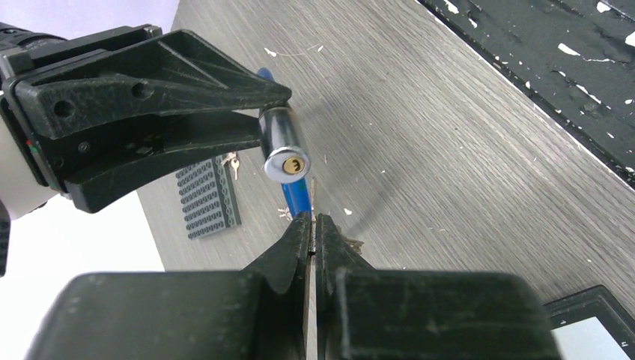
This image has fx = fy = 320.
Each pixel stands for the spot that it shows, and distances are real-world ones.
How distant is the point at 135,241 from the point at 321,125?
61.5 cm
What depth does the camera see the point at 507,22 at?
23.8 cm
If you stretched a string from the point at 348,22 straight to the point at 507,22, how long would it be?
15.3 cm
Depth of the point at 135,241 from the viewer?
75.5 cm
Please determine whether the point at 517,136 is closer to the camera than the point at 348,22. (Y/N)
Y
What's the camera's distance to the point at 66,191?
16.1 cm
